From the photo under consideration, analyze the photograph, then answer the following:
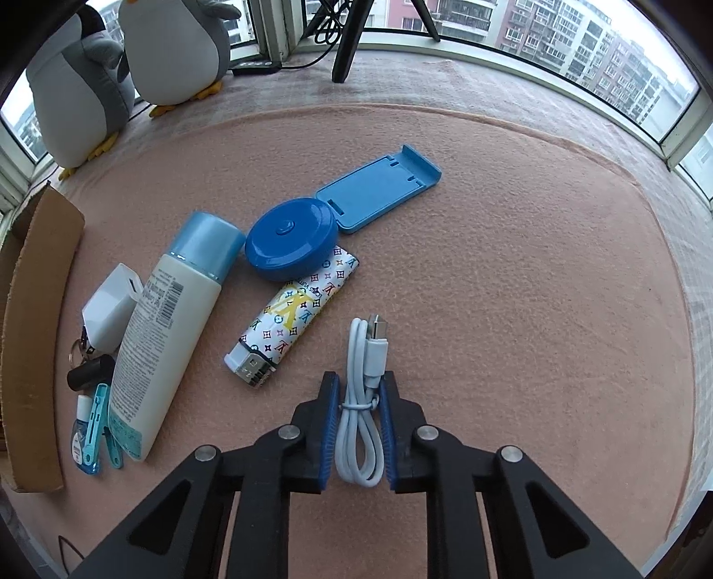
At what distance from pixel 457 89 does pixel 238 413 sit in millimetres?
352

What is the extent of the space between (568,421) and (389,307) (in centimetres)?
13.3

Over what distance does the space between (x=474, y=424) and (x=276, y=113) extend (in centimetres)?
27.5

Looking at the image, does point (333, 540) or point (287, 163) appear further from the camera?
point (287, 163)

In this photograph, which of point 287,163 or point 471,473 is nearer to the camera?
point 471,473

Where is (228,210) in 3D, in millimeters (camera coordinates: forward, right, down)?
(158, -85, -65)

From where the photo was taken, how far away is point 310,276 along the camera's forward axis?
5.27 inches

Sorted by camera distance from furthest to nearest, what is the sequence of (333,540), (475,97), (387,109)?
(475,97) > (387,109) > (333,540)

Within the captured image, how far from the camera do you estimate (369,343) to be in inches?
4.67

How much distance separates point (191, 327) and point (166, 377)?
2.9 centimetres

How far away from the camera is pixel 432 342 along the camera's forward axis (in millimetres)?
135

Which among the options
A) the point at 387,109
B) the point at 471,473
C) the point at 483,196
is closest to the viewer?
the point at 471,473

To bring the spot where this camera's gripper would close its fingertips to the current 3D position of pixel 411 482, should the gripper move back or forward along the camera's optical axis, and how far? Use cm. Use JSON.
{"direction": "back", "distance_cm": 6.6}

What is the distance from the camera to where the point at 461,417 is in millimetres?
124

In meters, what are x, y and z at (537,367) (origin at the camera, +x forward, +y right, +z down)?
(0.131, 0.103, 0.033)

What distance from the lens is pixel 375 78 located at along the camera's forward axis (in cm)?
21.6

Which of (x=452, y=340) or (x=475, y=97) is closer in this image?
(x=452, y=340)

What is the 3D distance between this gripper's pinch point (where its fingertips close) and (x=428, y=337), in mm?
42

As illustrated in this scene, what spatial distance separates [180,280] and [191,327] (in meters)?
0.024

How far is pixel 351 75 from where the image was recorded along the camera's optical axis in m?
0.218

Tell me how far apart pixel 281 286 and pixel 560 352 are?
0.554 feet

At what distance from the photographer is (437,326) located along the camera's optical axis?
0.452 ft

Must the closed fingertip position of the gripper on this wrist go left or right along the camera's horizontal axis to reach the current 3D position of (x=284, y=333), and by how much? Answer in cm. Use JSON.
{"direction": "left", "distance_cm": 3.5}

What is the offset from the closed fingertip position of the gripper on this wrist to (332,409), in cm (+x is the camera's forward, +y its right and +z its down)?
(-3.6, -1.0, -0.1)

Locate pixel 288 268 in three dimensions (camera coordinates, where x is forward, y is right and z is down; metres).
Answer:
(0.125, -0.033, -0.019)

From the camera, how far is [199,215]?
123mm

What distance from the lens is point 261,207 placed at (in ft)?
0.521
